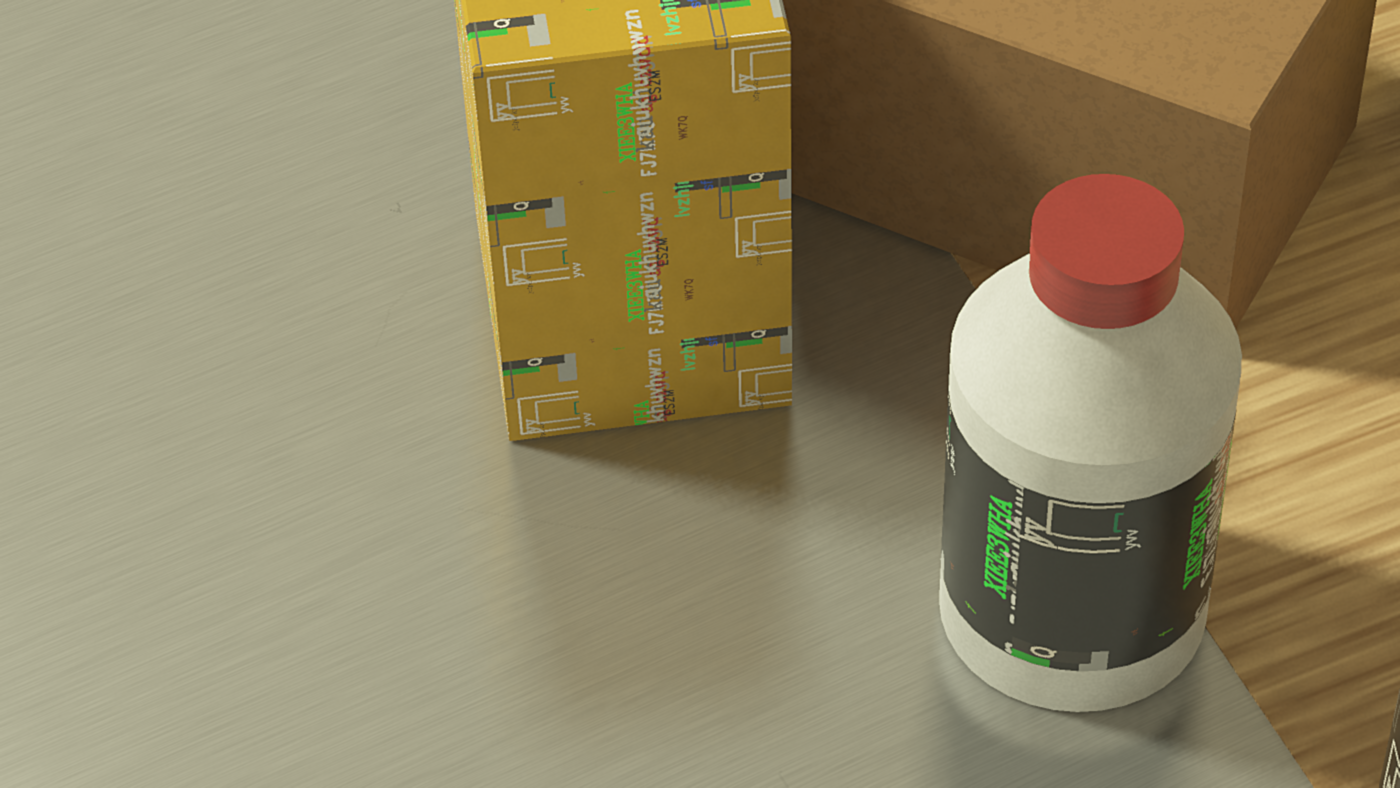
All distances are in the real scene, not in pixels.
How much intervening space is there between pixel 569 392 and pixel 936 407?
8.7 cm

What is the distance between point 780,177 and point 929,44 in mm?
63

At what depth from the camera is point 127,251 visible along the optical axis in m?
0.874

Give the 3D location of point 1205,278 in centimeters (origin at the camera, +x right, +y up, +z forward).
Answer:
(11.7, 2.7, 82.7)

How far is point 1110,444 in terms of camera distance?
28.04 inches

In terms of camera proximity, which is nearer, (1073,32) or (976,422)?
(976,422)

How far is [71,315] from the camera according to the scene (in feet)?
2.825

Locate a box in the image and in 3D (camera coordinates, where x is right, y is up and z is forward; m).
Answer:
(632, 206), at (-0.015, 0.041, 0.778)

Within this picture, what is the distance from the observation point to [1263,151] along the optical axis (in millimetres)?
805

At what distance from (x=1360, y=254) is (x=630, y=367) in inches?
7.24

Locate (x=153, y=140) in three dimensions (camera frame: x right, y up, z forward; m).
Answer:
(-0.138, 0.064, 0.899)

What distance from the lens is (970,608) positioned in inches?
30.33

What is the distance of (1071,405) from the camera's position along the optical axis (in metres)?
0.711

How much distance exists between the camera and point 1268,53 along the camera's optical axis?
800 millimetres

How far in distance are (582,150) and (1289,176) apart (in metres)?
0.182

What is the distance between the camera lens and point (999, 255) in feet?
2.813

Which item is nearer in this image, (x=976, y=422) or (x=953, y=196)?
(x=976, y=422)

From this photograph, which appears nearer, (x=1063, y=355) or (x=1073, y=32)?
(x=1063, y=355)
